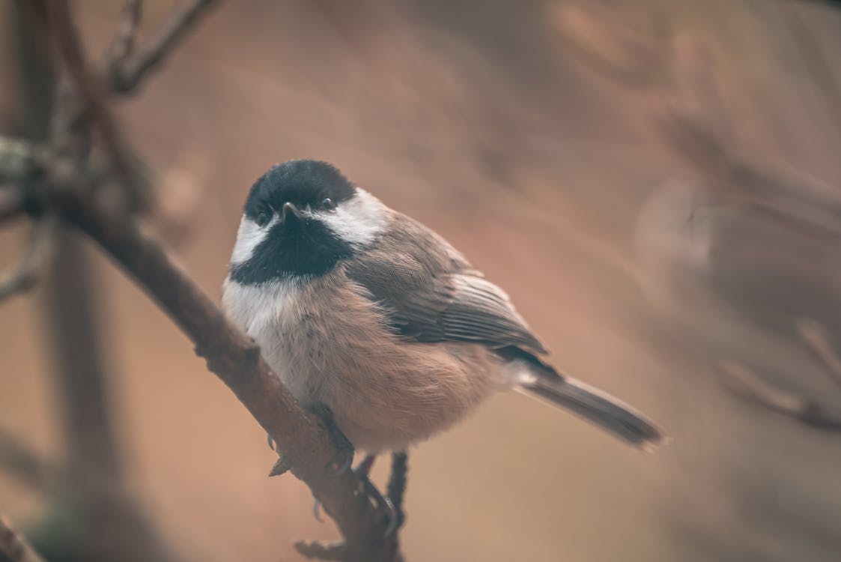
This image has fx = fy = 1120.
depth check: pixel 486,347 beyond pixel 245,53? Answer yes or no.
No

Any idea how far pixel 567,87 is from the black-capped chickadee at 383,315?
10.5cm

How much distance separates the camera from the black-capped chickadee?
26.7cm

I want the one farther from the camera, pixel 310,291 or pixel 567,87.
Pixel 567,87

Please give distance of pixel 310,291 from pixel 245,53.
10.7cm

